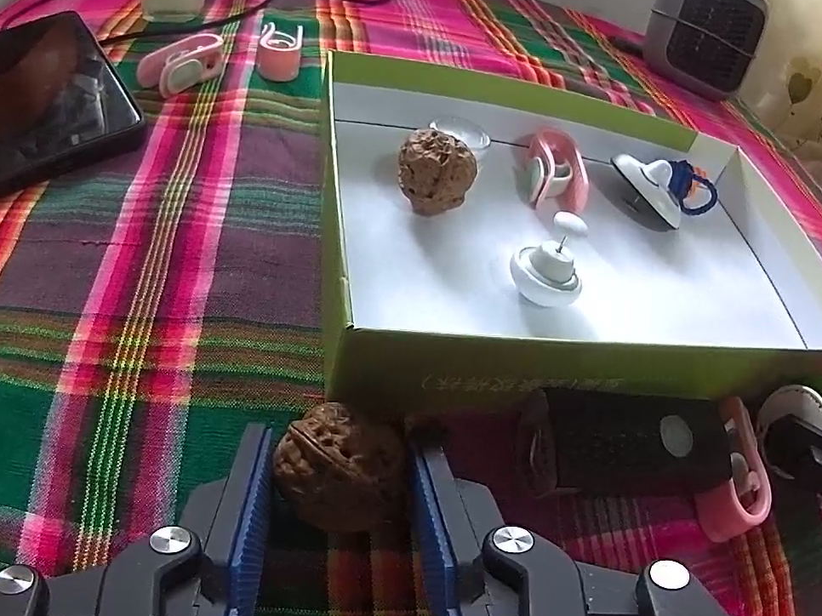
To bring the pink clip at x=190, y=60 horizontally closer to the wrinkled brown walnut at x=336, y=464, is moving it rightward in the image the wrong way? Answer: No.
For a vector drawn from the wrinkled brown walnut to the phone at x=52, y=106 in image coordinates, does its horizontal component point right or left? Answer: Left.
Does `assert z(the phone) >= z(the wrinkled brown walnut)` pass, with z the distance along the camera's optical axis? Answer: Yes.
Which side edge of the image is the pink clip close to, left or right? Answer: Left.
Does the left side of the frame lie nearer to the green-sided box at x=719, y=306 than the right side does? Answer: No.
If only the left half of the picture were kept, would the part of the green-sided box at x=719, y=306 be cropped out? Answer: Yes.
